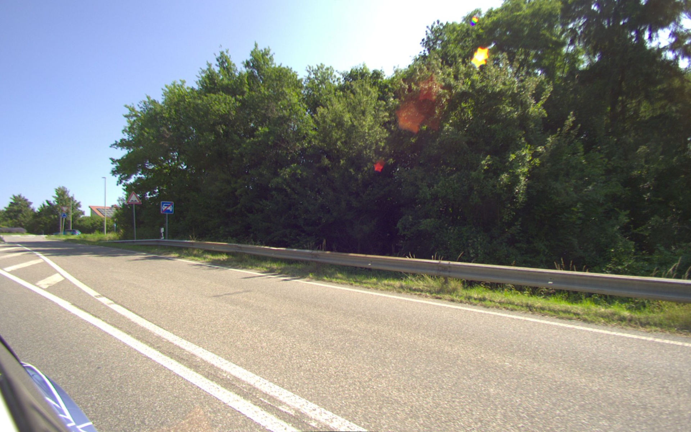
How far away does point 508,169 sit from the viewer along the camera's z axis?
12.6m

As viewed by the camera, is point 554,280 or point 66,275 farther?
point 66,275

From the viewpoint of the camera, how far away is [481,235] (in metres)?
12.0

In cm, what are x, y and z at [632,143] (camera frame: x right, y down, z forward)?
(1235, -292, 1516)

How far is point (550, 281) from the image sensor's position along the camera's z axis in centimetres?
625

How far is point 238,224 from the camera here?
2072 cm

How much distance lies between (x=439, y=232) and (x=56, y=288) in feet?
35.6

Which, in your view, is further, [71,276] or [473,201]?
[473,201]

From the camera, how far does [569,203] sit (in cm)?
1214

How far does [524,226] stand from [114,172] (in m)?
31.5

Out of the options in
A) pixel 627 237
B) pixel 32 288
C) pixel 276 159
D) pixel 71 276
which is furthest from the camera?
pixel 276 159

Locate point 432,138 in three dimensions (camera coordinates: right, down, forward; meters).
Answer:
(3.68, -2.99, 14.37)

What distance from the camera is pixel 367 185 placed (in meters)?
16.1

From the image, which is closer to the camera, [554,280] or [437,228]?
[554,280]

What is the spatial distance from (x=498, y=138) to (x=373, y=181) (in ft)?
17.1

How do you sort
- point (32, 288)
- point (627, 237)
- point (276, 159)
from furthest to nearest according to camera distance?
point (276, 159), point (627, 237), point (32, 288)

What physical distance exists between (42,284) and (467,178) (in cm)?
1252

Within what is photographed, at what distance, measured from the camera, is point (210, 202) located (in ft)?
70.7

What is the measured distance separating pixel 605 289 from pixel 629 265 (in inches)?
244

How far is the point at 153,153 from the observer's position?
27.7 m

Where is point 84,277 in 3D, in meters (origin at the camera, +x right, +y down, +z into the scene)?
(-6.86, 1.64, 9.62)

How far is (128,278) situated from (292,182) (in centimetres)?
880

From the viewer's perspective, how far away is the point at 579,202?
12.0 meters
